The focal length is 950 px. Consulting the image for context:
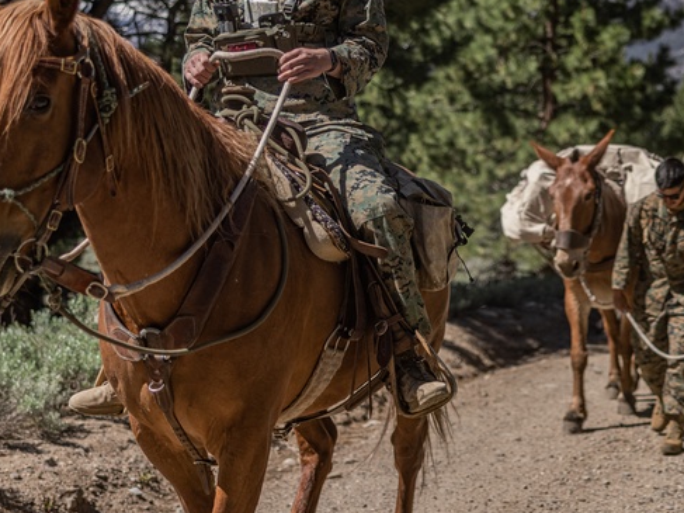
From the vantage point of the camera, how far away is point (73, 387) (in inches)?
326

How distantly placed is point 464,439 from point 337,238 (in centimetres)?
501

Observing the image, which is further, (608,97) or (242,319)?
(608,97)

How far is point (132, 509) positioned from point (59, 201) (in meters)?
4.23

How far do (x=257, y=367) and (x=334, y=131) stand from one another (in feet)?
4.90

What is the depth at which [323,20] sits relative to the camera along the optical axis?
4736 millimetres

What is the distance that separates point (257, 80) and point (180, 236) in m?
1.40

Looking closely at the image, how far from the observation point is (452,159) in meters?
17.5

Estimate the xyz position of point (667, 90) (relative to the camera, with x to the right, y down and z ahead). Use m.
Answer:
(6.26, -3.19, 17.78)

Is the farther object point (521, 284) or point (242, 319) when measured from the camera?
point (521, 284)

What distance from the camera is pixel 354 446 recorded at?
355 inches

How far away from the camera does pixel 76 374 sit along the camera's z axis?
8.34 m

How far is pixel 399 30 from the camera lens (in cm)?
1254

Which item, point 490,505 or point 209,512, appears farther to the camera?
point 490,505

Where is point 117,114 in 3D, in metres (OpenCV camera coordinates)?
(-0.79, -0.51, 3.51)

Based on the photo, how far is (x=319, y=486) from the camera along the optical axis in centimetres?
549

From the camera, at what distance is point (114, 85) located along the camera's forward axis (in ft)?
11.5

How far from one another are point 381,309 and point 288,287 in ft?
2.51

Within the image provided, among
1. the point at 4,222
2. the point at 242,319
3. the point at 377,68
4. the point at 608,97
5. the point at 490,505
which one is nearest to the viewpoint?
the point at 4,222

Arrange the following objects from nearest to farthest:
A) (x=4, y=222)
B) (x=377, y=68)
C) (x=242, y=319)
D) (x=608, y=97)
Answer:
1. (x=4, y=222)
2. (x=242, y=319)
3. (x=377, y=68)
4. (x=608, y=97)

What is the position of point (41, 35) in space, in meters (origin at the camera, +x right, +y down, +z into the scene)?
(-0.97, -0.72, 3.24)

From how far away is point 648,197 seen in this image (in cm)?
877

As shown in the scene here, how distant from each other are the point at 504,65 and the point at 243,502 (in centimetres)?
1445
